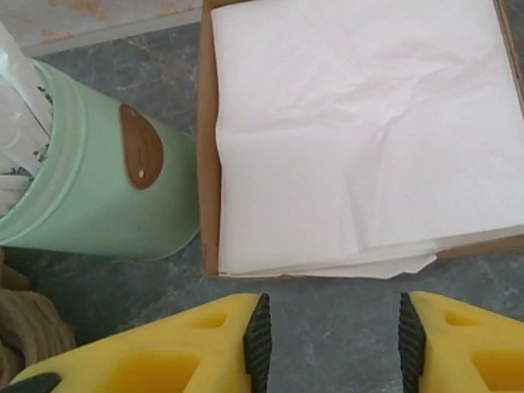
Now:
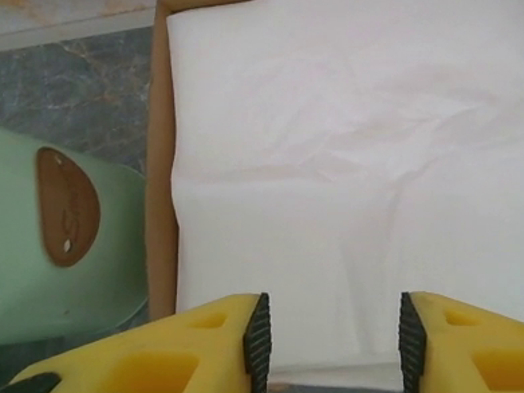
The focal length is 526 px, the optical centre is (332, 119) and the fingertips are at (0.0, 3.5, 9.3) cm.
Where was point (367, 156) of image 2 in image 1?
[363, 107]
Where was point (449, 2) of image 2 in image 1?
out of view
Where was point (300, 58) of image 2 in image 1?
[313, 37]
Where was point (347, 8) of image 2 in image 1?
out of view
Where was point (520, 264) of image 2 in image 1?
[474, 178]
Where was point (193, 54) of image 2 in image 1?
[231, 38]
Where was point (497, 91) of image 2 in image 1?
[462, 54]
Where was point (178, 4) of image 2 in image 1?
[219, 0]
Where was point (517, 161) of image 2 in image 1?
[474, 104]
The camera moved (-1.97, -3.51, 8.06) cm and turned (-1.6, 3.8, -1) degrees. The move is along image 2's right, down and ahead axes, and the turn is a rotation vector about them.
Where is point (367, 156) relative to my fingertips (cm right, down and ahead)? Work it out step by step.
In image 1: (363, 107)
Lens distortion: small
With the camera's turn undone = (363, 107) rotated by (1.6, -3.8, 1) degrees = (328, 93)
Disparity in y = 93 - 156 = -63 px
Pixels from centre = 93 - 119 = -26 px
Depth = (focal length × move down - pixels from centre × move ahead) / disparity = (526 × (-3.51) - (-26) × 8.06) / (-63) = (-1846.26 - (-209.56)) / (-63) = -1636.7 / (-63) = 26.0 cm
Right of the camera = (x - centre x) × depth / focal length = (367 - 332) × 26.0 / 526 = 1.7 cm
Down from the camera = (y - centre y) × depth / focal length = (156 - 119) × 26.0 / 526 = 1.8 cm
Offset = (right, down, depth) - fingertips = (1.7, 1.8, 26.0) - (0.0, 3.5, 9.3) = (1.7, -1.7, 16.7) cm
Between the fingers? no
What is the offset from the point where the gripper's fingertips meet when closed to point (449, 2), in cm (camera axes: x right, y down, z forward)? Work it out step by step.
In image 1: out of view, so can't triangulate
Estimated depth ≈ 27.3 cm
Right of the camera = (x - centre x) × depth / focal length = (449 - 332) × 27.3 / 526 = 6.1 cm
Down from the camera = (y - centre y) × depth / focal length = (2 - 119) × 27.3 / 526 = -6.1 cm
Offset = (right, down, depth) - fingertips = (6.1, -6.1, 27.3) - (0.0, 3.5, 9.3) = (6.1, -9.6, 18.0) cm
Between the fingers? no
